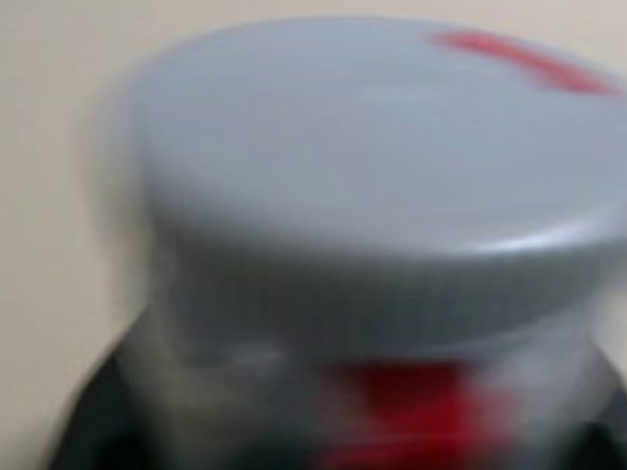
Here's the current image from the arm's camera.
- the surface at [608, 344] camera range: 6.9 in
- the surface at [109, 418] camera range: 3.2 in
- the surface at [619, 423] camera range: 3.2 in
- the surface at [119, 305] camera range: 7.1 in
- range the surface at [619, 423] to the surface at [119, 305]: 5.8 in
